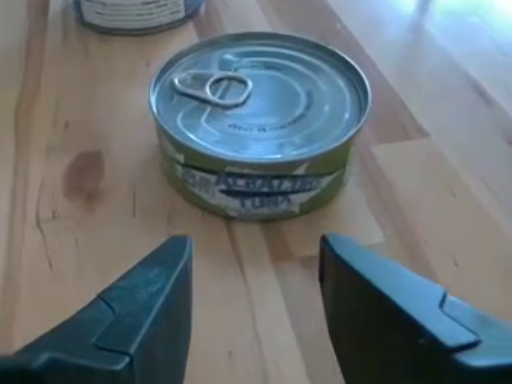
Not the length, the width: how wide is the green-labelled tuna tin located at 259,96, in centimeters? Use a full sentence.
To grasp the green-labelled tuna tin located at 259,96, the gripper must open about 7.3 cm.

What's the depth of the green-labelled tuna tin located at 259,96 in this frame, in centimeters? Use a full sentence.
The camera sees the green-labelled tuna tin located at 259,96 at a depth of 19.6 cm.

